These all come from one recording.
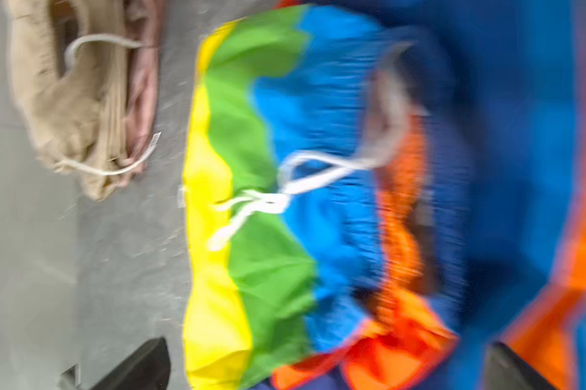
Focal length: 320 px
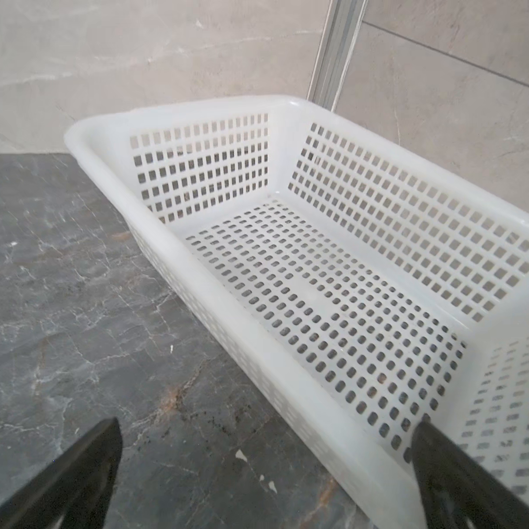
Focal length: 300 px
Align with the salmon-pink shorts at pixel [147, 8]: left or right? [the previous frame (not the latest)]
left

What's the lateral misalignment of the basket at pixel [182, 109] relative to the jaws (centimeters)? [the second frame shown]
left 7.2 centimetres

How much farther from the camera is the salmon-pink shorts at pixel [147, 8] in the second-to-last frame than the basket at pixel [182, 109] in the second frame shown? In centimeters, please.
12.6 centimetres

